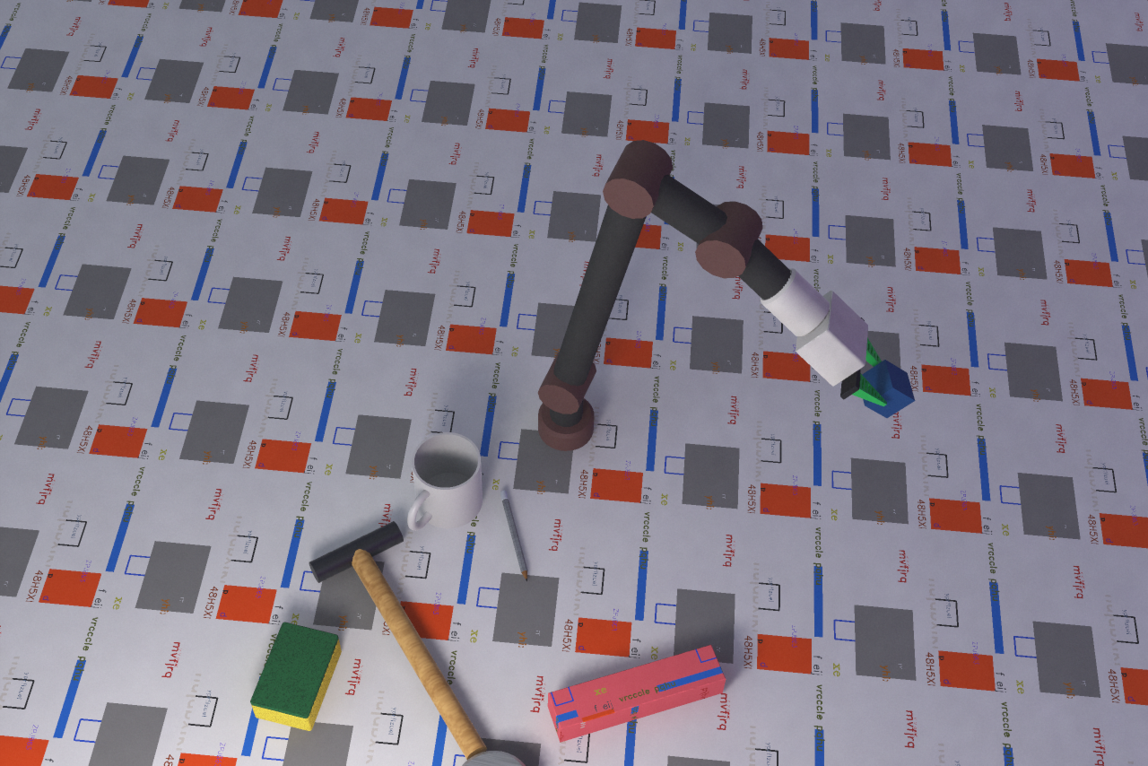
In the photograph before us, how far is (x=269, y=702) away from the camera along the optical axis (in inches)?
64.04

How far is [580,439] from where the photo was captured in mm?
1863

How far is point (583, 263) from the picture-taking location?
2063mm

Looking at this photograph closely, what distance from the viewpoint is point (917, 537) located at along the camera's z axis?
1815 millimetres

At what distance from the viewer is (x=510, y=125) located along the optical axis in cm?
222.0

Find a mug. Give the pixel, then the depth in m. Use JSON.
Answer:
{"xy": [446, 470], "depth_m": 1.846}

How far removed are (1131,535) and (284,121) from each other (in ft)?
4.257

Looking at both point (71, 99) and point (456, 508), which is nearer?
point (456, 508)

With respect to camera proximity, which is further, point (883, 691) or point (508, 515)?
point (508, 515)

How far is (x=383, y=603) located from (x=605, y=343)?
47.6cm

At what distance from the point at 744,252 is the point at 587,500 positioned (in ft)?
1.503

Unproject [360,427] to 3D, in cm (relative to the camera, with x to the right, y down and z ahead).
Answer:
(-26.7, 5.6, 189.2)

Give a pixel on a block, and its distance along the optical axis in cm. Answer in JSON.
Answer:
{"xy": [889, 388], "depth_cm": 157.3}

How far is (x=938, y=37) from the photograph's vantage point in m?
2.359

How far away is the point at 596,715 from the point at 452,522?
0.307 meters

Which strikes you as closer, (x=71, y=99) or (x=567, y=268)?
(x=567, y=268)

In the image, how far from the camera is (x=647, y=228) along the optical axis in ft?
6.904

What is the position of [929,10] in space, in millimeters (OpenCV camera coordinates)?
(565, -593, 2397)

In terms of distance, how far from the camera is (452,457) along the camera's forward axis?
182.4 centimetres
